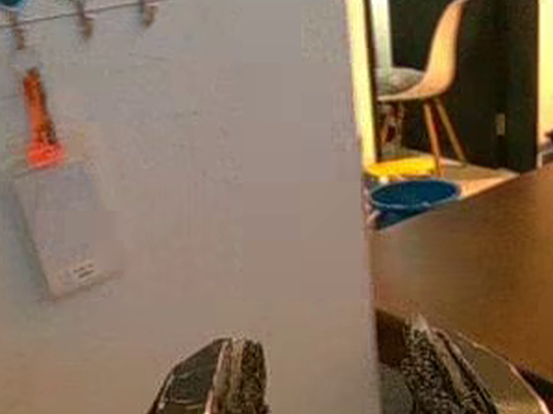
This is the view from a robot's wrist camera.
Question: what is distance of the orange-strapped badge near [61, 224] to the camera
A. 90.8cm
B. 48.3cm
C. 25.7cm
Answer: B

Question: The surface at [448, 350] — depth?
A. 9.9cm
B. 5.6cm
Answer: A

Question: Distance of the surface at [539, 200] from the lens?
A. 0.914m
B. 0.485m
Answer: A

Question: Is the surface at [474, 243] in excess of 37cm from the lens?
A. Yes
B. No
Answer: A

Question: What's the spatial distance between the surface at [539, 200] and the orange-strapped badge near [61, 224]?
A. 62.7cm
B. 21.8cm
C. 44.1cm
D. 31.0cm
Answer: A

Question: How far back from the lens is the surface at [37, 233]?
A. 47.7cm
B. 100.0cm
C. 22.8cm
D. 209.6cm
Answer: A

